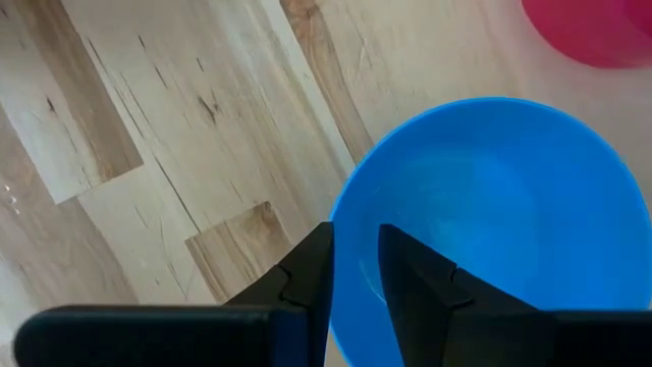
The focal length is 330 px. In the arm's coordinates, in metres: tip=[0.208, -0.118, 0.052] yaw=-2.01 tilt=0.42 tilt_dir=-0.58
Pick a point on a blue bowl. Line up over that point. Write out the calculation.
Blue bowl: pixel (494, 177)
Where the gripper would land: (345, 234)
Error right in the picture ≈ 0.072 m
Error up in the picture ≈ 0.026 m
Picture right, in the arm's axes = (cos(yaw), sin(yaw)) = (cos(-2.01), sin(-2.01)) = (-0.425, -0.905)
Picture up, in the arm's axes = (-sin(yaw), cos(yaw)) = (0.905, -0.425)
Move = error right × picture right + error up × picture up = 0.072 × (-0.425, -0.905) + 0.026 × (0.905, -0.425) = (-0.007, -0.076) m
Target = tip + move = (0.208, -0.118) + (-0.007, -0.076) = (0.201, -0.194) m
Length of the move = √((-0.007)² + (-0.076)²) = 0.076 m
Lined up to begin with (within 0.02 m)? 0.076 ≥ 0.02, so no
